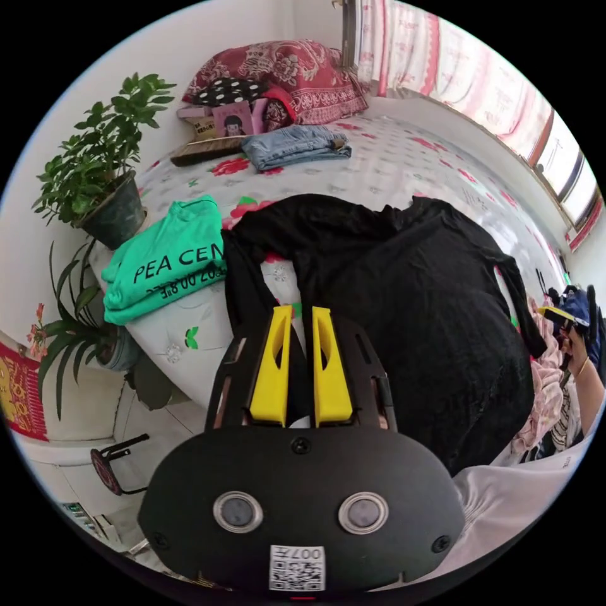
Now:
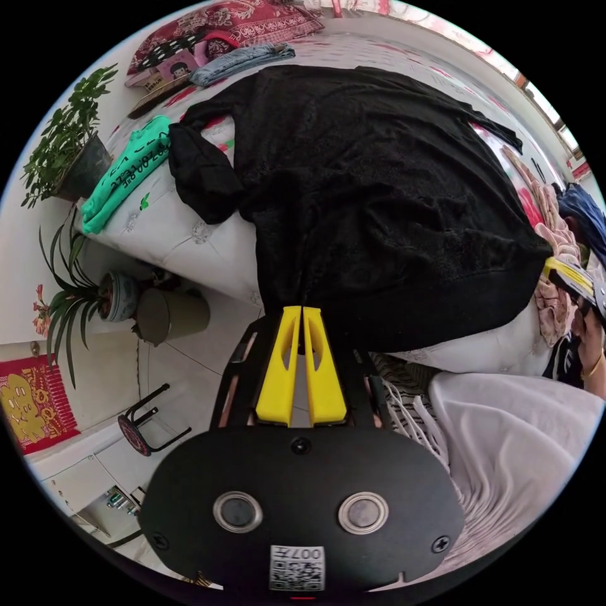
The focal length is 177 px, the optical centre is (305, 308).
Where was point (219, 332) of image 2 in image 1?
hidden
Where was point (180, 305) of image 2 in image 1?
hidden
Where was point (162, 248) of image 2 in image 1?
hidden
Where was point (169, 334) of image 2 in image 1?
[168, 404]
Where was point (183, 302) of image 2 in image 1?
hidden
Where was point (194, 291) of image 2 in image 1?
hidden
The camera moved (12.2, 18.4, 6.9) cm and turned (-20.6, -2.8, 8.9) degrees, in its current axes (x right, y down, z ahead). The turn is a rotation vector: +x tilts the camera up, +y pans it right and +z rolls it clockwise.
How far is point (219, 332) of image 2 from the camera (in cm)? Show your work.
Match in image 1: hidden, so can't triangulate
Depth by eye ≈ 111.4 cm
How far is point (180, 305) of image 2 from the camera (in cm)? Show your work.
Match in image 1: hidden, so can't triangulate
Depth by eye ≈ 83.9 cm
